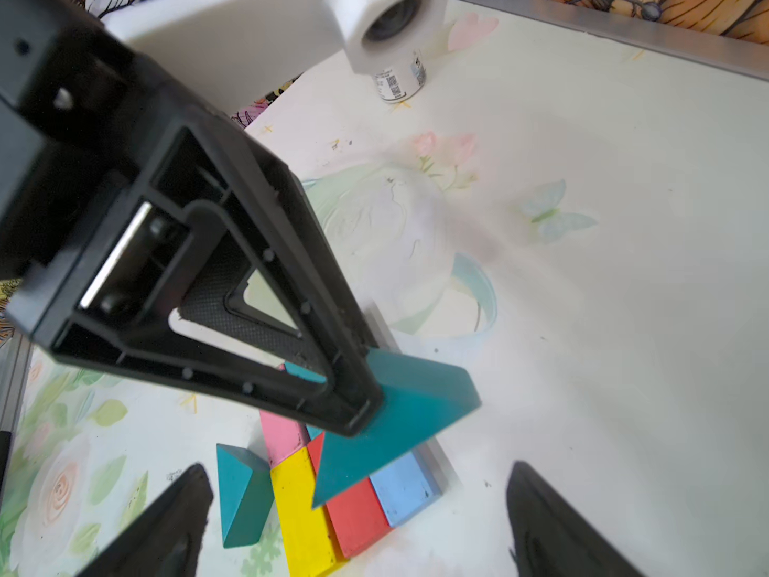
To aim at the teal triangle located at (409, 414), where should the TCP go, across and up or down? Answer in a sentence.
=> Getting the TCP in line with the teal triangle located at (409, 414) takes 0.015 metres right and 0.007 metres up.
If the hand keeps moving straight where it points, how far until the fingertips are level with the teal triangle located at (409, 414)? Answer in a sentence.
=> Along the gripper's pointing direction, the teal triangle located at (409, 414) lies ahead of the fingertips by 0.014 metres.
